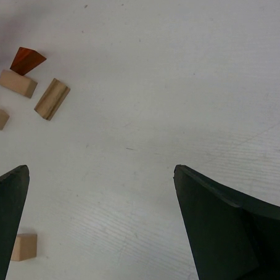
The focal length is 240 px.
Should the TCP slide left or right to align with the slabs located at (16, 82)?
left

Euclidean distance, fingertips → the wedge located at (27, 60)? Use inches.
12.5 inches

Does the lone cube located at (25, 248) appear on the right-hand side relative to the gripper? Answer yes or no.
no

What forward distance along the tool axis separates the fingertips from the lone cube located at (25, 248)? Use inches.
0.3 inches

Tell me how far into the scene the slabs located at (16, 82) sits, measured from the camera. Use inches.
16.3 inches

